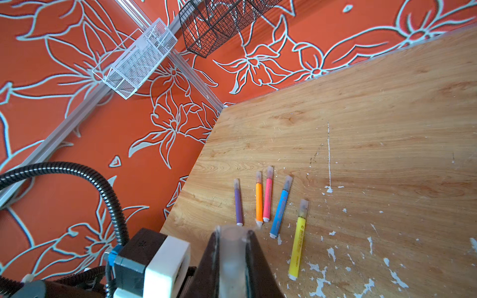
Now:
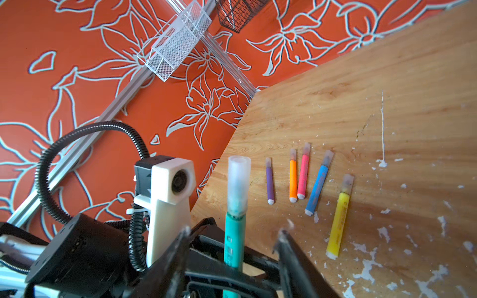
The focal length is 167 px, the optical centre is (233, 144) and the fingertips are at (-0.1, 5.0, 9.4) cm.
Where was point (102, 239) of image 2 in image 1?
out of view
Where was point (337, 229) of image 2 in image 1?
[296, 251]
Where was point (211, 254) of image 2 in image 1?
out of view
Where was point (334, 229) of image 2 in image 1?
[294, 251]
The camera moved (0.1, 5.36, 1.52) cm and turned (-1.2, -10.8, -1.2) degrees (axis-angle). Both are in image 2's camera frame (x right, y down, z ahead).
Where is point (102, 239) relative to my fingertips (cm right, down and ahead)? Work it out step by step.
Same point in image 1: out of view, so can't triangulate
Estimated depth ≈ 15.7 cm
Right of the camera ≈ -12.2 cm
Down from the camera ≈ 8.4 cm
Offset = (right, down, depth) − fingertips = (-12.2, 8.4, 15.7) − (-0.1, 5.0, 9.4) = (-12.1, 3.4, 6.3) cm
Would closing now pinch that exact spot? no
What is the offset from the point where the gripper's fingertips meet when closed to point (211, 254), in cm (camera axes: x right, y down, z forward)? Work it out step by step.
Same point in image 1: out of view, so can't triangulate
Estimated depth ≈ 15.2 cm
Right of the camera ≈ -1.9 cm
Down from the camera ≈ 9.4 cm
Offset = (right, down, depth) − fingertips = (-1.9, 9.4, 15.2) − (-0.1, 5.0, 9.4) = (-1.8, 4.4, 5.8) cm
Would closing now pinch that exact spot? no
